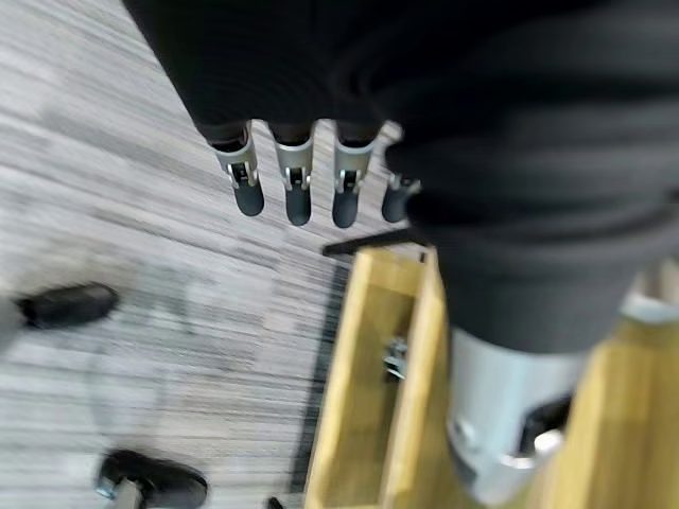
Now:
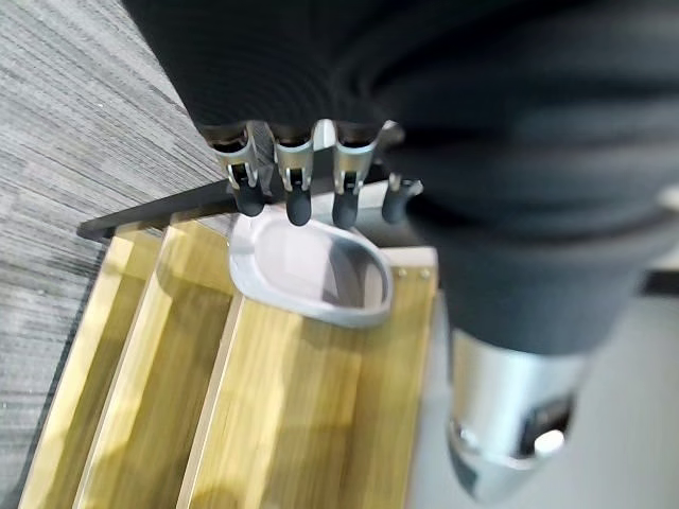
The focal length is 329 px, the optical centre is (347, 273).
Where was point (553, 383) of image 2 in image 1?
on the gripper
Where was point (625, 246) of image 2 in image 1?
on the gripper
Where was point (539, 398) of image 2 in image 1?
on the gripper
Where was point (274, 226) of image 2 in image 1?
hidden
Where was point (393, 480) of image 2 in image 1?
out of view
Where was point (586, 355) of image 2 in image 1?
on the gripper
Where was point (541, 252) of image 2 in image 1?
on the gripper
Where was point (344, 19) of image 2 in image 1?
on the gripper
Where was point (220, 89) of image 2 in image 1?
on the gripper
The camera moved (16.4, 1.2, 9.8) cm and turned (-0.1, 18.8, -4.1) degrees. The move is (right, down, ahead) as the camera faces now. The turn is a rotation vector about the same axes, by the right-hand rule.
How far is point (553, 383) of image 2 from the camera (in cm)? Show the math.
In image 1: it moves with the camera, so can't triangulate
Depth: about 7.3 cm
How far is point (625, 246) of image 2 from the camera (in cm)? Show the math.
In image 1: it moves with the camera, so can't triangulate
Depth: about 6.0 cm
